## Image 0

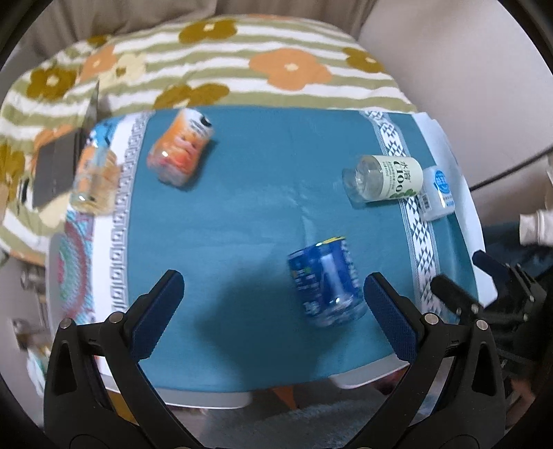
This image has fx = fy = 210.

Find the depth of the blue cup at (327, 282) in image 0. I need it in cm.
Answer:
about 18.0 cm
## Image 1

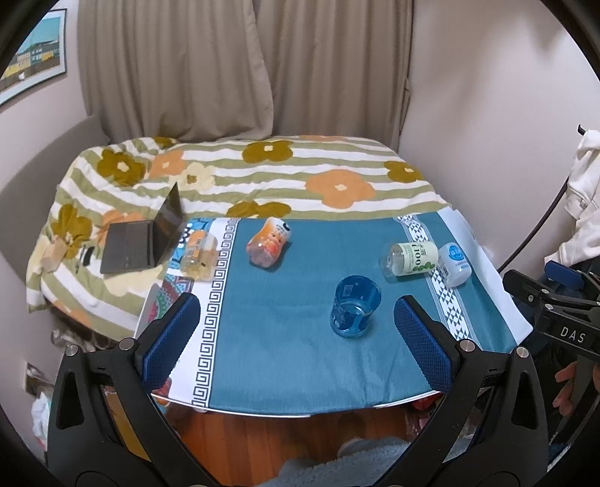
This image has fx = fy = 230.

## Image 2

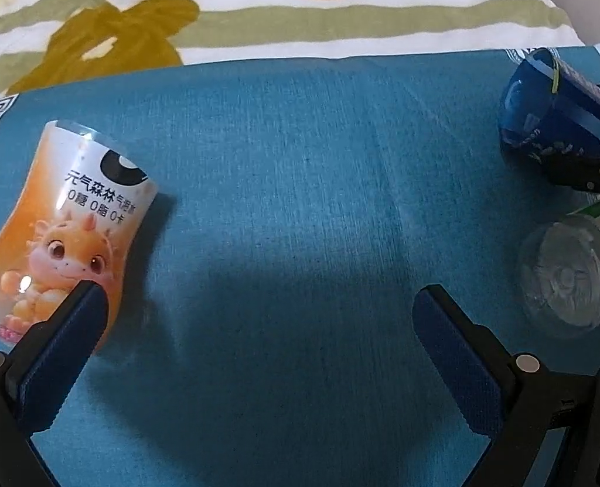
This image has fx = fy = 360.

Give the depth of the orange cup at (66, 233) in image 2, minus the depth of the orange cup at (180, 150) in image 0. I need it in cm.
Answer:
-10.7 cm
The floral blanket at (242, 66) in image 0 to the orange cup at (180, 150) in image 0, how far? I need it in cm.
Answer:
about 58.0 cm
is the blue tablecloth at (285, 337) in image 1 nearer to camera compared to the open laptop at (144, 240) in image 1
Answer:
yep
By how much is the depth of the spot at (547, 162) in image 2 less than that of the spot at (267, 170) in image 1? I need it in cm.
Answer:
86.0 cm
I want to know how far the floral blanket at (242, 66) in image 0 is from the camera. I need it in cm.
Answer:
about 59.9 cm
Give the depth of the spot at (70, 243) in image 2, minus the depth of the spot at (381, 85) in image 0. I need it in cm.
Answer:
-53.5 cm
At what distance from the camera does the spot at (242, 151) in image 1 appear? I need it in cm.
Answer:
about 114.5 cm
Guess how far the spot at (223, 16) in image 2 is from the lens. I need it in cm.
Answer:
about 40.5 cm
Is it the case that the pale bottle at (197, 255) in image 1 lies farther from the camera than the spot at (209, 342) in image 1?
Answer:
yep
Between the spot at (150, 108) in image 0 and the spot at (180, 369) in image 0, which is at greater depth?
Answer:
the spot at (150, 108) in image 0
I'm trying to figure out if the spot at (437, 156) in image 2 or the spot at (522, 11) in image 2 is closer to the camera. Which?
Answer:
the spot at (437, 156) in image 2
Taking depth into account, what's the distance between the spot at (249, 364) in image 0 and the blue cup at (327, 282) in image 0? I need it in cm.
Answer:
about 13.6 cm
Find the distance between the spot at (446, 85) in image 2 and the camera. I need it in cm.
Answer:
about 20.0 cm
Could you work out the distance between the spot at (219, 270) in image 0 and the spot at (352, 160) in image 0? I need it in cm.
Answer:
about 24.2 cm
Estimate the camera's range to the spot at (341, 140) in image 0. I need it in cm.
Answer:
about 31.4 cm
